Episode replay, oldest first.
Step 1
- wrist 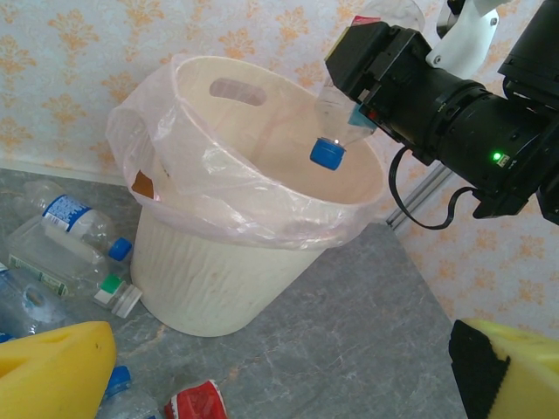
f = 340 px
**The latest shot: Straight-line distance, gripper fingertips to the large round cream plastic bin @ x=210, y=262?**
27.8 centimeters

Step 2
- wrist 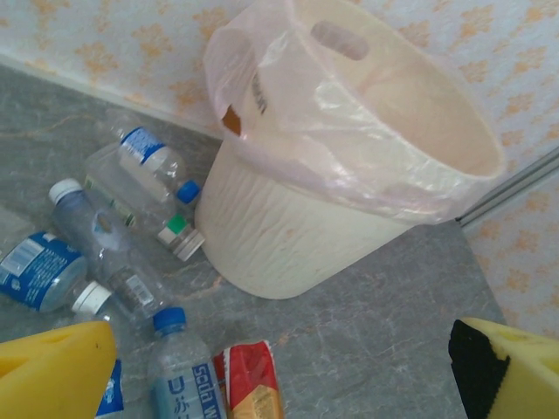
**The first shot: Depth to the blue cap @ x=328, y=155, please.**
32.7 centimeters

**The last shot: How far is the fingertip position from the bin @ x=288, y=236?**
25.7 centimeters

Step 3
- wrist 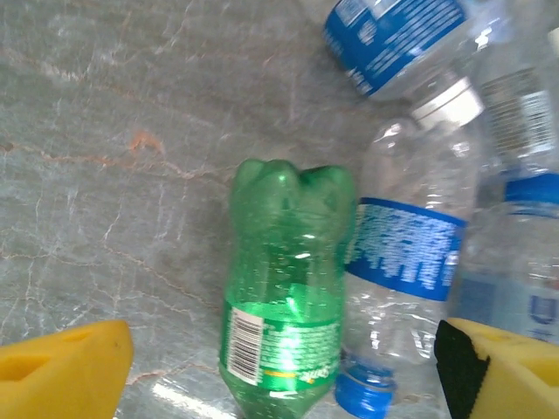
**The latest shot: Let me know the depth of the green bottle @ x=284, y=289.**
14.8 centimeters

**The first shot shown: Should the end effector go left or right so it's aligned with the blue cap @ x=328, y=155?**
right

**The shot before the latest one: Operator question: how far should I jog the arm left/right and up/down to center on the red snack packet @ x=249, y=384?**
left: 2.9 centimeters; down: 22.9 centimeters

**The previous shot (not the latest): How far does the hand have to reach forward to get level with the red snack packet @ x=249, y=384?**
15.8 centimeters

